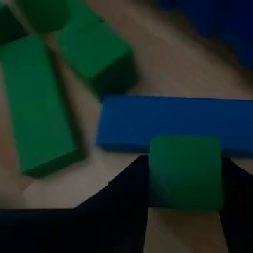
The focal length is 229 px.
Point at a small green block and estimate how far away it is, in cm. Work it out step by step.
Pixel: (185, 172)
Edge pixels: (185, 136), (185, 209)
Apparent size = 209 - 136 = 73 px
Physical size: about 2.9 cm
Distance from the camera = focal length * physical size / apparent size = 229 * 2.9 / 73 = 9.1 cm
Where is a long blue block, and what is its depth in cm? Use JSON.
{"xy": [183, 125], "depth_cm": 11.8}
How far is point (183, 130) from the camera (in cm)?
11.6
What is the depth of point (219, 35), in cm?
12.9
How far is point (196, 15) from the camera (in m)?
0.129
